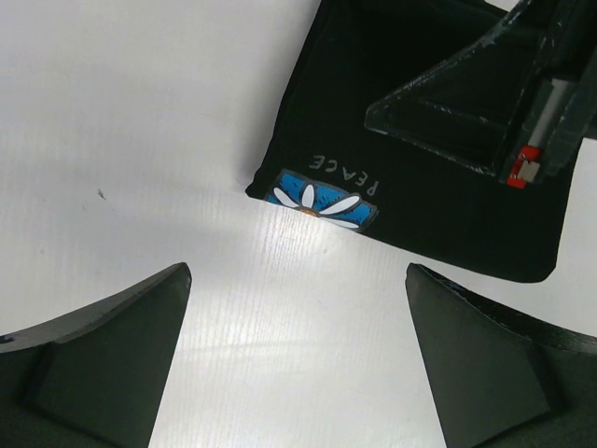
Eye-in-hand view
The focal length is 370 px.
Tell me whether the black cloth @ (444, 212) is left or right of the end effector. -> Right.
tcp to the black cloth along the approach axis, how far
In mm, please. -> About 101 mm.
